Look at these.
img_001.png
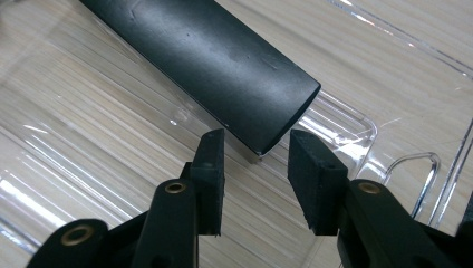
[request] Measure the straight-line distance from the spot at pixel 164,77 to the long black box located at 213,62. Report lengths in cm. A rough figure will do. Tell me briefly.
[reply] About 6cm.
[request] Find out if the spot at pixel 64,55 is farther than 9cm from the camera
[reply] yes
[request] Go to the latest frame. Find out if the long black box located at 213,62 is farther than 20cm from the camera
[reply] no
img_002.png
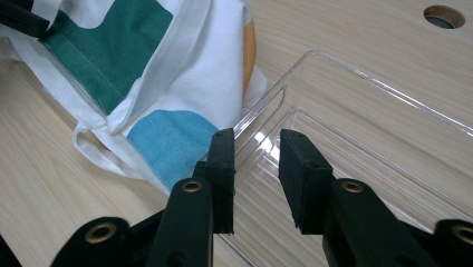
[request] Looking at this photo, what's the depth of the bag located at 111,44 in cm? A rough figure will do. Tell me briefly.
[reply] Roughly 25cm.
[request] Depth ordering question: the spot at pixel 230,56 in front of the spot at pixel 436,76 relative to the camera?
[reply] yes
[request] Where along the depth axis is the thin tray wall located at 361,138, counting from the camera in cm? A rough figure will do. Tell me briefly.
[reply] Roughly 24cm from the viewpoint.
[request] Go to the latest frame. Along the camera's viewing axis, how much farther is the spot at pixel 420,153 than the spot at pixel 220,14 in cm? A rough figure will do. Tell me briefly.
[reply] It's 4cm deeper.
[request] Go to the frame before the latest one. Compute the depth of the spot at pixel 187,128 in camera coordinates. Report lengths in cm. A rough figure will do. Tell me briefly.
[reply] Looks like 17cm.
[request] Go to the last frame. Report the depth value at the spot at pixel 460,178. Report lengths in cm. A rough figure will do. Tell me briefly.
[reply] Roughly 22cm.
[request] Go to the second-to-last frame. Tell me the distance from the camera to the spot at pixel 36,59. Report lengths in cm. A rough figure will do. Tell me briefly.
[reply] It's about 18cm away.
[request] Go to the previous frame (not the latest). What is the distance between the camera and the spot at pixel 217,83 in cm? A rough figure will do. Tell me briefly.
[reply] Around 14cm.
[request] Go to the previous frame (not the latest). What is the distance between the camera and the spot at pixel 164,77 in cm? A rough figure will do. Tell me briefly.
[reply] Somewhere near 18cm.
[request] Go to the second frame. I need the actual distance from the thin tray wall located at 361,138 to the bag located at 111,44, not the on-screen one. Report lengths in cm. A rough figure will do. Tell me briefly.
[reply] My estimate is 27cm.
